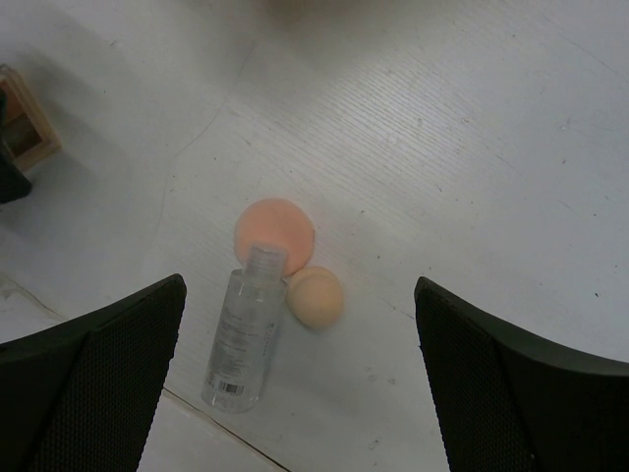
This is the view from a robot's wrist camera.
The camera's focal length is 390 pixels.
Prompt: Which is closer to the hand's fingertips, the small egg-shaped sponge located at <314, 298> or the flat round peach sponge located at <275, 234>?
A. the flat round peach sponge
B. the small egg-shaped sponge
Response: B.

